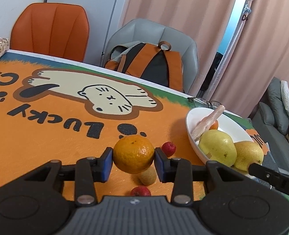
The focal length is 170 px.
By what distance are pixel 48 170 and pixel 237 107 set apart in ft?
6.765

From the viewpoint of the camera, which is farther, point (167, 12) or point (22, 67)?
point (167, 12)

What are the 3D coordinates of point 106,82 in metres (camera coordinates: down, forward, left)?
(-0.091, 0.410, 0.097)

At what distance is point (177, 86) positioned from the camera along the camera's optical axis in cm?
69.6

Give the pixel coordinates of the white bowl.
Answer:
(195, 119)

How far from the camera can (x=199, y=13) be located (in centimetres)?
119.5

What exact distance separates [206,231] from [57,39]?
3.412 feet

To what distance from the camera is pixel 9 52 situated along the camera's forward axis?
379 mm

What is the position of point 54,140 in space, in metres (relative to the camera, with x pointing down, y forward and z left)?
(0.036, 0.220, 0.135)

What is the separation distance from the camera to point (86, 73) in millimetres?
417

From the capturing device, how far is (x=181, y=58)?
30.53 inches

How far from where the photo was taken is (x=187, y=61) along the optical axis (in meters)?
0.757

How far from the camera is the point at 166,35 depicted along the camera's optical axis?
79.2 centimetres

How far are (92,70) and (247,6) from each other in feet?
5.238

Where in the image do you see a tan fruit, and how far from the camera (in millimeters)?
(147, 176), 210 millimeters

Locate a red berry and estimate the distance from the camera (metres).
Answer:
(140,191), 0.182 metres

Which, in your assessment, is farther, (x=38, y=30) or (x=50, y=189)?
(x=38, y=30)

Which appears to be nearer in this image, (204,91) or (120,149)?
(120,149)

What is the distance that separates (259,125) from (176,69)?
1.588 m

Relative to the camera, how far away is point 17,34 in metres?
0.608

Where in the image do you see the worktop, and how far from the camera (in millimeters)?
(25, 133), 206 millimeters
